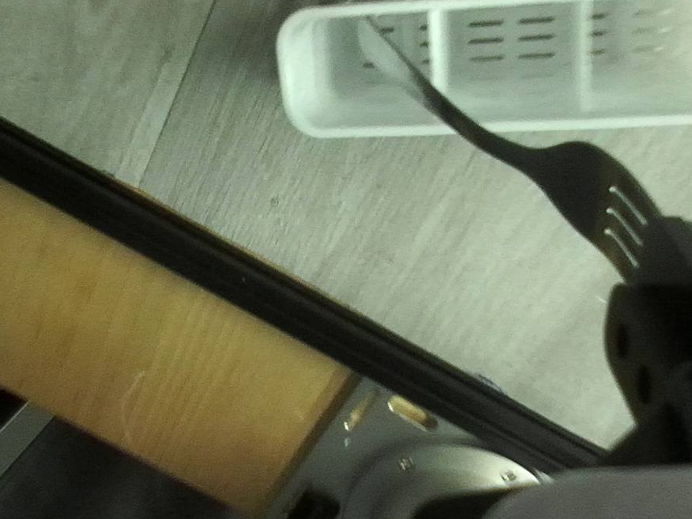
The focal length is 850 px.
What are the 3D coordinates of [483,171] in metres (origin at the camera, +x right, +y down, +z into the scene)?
(0.065, -0.042, 0.402)

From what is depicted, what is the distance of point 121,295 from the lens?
0.466 meters

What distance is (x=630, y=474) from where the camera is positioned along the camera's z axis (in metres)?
0.080

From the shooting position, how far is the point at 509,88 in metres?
0.301

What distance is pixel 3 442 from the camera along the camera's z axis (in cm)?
71.3

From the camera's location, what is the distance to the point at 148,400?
0.492m

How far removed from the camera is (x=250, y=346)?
0.464m

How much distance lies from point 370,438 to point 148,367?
132 millimetres

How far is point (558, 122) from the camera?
286 mm

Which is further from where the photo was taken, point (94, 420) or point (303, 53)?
point (94, 420)

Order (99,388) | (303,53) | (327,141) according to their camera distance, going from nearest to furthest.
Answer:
(303,53)
(327,141)
(99,388)

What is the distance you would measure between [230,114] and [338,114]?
11.9 cm

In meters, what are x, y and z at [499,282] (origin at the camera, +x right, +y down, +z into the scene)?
(0.077, 0.012, 0.423)

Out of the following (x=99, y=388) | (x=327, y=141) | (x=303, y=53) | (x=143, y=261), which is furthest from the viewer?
(x=99, y=388)

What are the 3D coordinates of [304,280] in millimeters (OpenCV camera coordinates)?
(-21, 11, 443)

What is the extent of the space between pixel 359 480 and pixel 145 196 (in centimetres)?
19.6

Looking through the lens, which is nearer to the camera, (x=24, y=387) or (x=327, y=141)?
(x=327, y=141)

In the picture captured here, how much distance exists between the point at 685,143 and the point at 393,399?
7.72 inches

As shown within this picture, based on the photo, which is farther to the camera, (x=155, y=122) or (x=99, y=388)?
(x=99, y=388)

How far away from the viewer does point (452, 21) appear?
0.371m

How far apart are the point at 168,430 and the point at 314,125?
26.3 centimetres

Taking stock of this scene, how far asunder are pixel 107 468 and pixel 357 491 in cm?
37.5

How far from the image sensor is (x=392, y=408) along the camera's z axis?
1.507 ft
